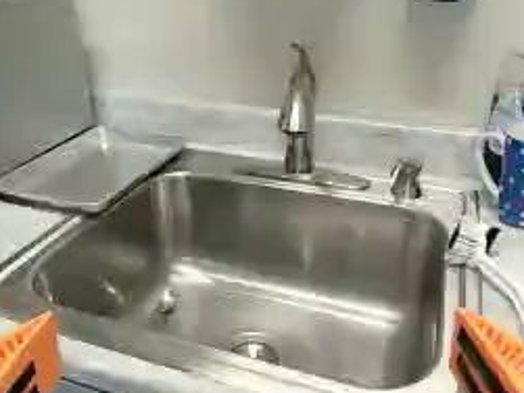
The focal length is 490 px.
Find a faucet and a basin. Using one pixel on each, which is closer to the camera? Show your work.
Faucet: pixel (299, 105), depth ≈ 82.3 cm
Basin: pixel (299, 279), depth ≈ 90.6 cm
Depths: 82.3 < 90.6
Answer: faucet
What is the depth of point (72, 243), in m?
0.733
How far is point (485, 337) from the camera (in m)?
0.154
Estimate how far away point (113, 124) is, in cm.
108.2
